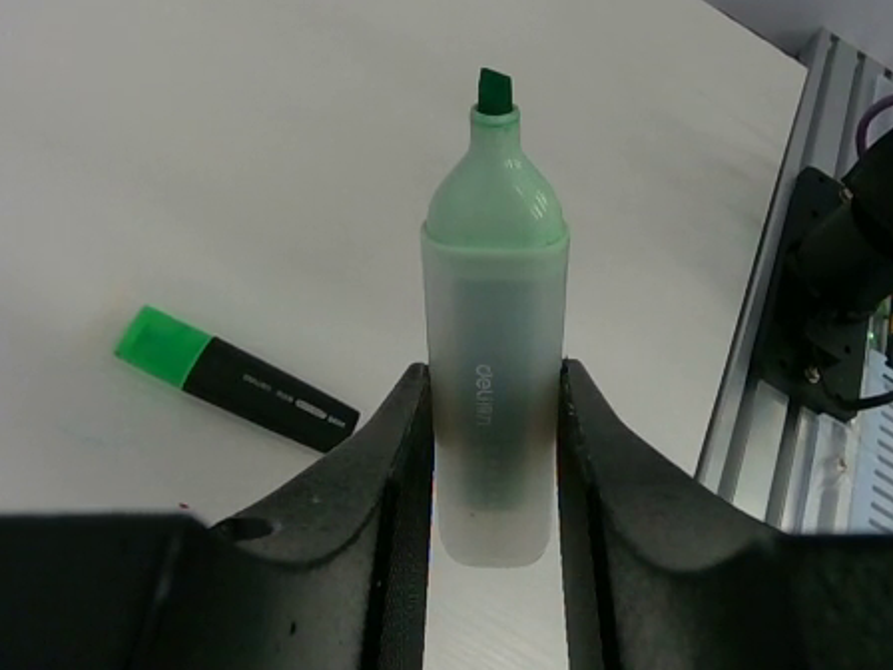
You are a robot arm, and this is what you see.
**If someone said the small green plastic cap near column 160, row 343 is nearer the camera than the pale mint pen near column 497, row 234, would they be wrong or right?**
wrong

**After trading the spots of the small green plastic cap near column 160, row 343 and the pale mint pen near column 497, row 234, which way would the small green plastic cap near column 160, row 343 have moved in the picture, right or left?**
right

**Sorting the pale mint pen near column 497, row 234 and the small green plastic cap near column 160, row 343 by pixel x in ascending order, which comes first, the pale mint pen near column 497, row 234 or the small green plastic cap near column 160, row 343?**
the small green plastic cap

